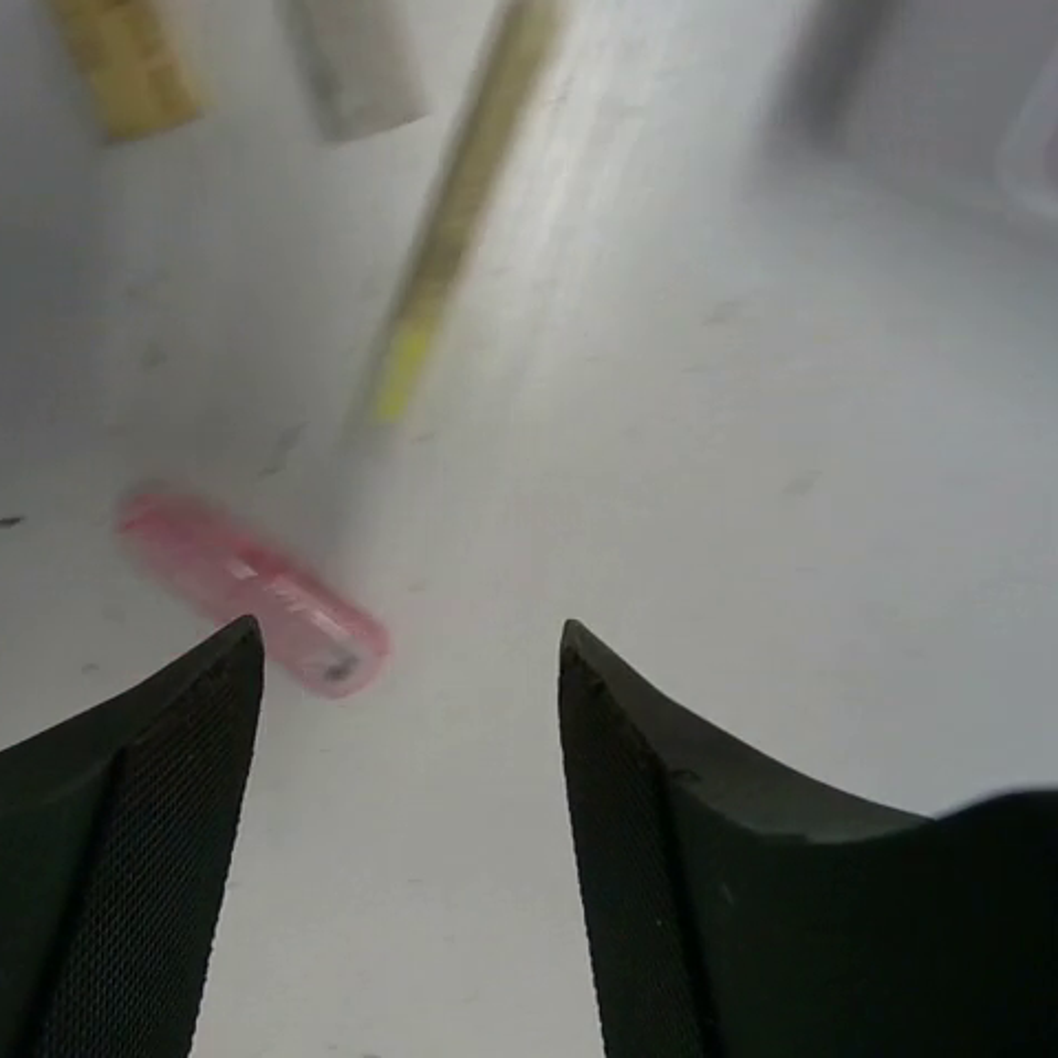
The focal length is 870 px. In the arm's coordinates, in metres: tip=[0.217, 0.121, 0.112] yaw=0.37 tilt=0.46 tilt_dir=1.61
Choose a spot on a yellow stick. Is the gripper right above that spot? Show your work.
Yellow stick: pixel (479, 137)
Spot straight below the gripper: (365, 442)
Gap right in the image ≈ 0.029 m
Gap up in the image ≈ 0.078 m
Image right, in the arm's axes = (cos(yaw), sin(yaw)) = (cos(0.37), sin(0.37)) = (0.932, 0.362)
Image up, in the arm's axes = (-sin(yaw), cos(yaw)) = (-0.362, 0.932)
Move = gap right · image right + gap up · image up = 0.029 · (0.932, 0.362) + 0.078 · (-0.362, 0.932) = (-0.001, 0.083) m
New position = tip + move = (0.217, 0.121) + (-0.001, 0.083) = (0.216, 0.204) m
Length of the move = √((-0.001)² + 0.083²) = 0.083 m
Lined up (within 0.02 m)? 0.083 ≥ 0.02, so no
